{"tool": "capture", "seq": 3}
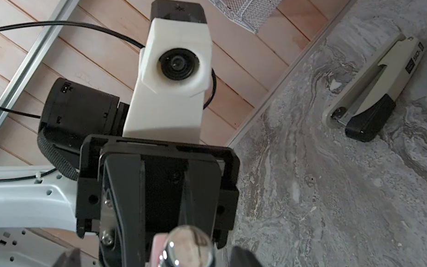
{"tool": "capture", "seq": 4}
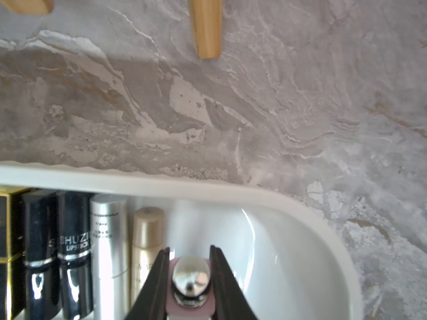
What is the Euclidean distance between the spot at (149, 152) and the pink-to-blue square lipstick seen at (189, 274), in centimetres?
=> The Euclidean distance from the spot at (149, 152) to the pink-to-blue square lipstick seen at (189, 274) measures 7.9 cm.
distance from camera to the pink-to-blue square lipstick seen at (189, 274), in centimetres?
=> From the viewpoint of this photo, the pink-to-blue square lipstick seen at (189, 274) is 6.4 cm away.
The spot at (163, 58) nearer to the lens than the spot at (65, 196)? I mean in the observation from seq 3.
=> Yep
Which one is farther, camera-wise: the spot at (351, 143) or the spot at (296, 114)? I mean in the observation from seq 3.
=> Of the spot at (351, 143) and the spot at (296, 114), the more remote from the camera is the spot at (296, 114).
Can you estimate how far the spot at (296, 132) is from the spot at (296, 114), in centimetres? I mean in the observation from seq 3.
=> Between the spot at (296, 114) and the spot at (296, 132), the distance is 3.6 cm.
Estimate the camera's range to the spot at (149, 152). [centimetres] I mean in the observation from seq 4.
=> The z-distance from the camera to the spot at (149, 152) is 11.9 cm.
